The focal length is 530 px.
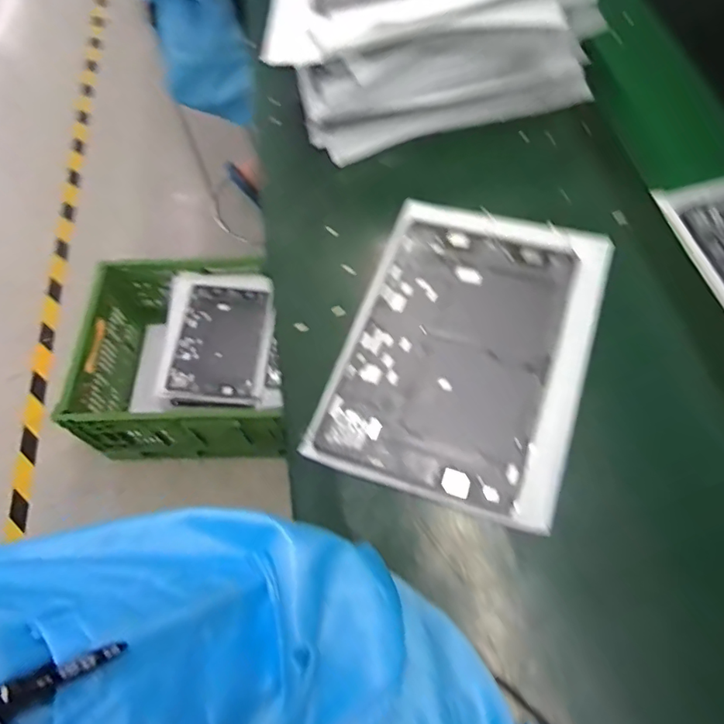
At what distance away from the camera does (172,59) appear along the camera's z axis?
1.095 meters

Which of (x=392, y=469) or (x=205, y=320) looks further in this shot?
(x=205, y=320)

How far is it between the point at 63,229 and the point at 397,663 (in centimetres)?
175.7

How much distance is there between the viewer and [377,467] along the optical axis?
0.428 m

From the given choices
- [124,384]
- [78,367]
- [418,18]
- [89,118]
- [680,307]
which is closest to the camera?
[418,18]

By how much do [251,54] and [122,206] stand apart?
83.8 centimetres

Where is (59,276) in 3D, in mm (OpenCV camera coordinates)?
(-879, -249, 1546)

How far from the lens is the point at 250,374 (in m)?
1.088

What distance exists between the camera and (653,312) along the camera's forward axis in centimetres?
57.7

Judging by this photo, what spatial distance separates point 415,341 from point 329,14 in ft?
1.048

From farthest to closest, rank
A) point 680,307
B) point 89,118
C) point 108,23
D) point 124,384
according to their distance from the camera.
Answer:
point 108,23 > point 89,118 > point 124,384 > point 680,307

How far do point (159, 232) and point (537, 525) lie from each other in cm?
150.8

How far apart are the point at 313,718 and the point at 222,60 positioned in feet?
3.586

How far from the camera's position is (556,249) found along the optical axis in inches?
19.61

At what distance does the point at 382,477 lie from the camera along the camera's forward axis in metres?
0.425

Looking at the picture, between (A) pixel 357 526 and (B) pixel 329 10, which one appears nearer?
(A) pixel 357 526

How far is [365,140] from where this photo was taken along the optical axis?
597 mm

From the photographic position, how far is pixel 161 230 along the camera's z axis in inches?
63.08

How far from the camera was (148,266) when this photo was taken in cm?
123.5

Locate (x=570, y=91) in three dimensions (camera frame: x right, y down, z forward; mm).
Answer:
(227, -295, 580)

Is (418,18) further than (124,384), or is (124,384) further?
(124,384)

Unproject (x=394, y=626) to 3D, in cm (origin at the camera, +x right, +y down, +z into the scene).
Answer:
(1.8, 14.8, 29.7)

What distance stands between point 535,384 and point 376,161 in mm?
342
